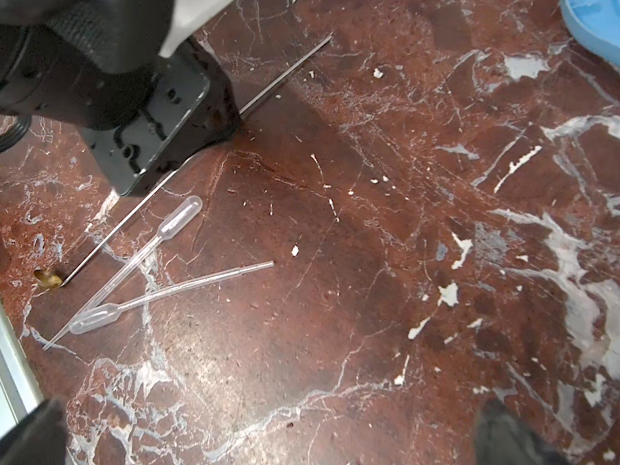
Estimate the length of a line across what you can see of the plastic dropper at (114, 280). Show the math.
True size ≈ 14.5 cm
Edges: (44, 349), (200, 198)
Size in the image = √((200 − 44)² + (349 − 198)²) = 217 px
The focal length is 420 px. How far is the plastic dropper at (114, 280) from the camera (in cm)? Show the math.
Distance = focal length × true size ÷ size in the image = 420 × 14.5 ÷ 217 = 28.1 cm
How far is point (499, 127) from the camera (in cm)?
22.4
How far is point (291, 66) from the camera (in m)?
0.282
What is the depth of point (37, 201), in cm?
32.6
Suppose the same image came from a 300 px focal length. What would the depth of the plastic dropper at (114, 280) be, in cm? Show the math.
Distance = focal length × true size ÷ size in the image = 300 × 14.5 ÷ 217 = 20.0 cm
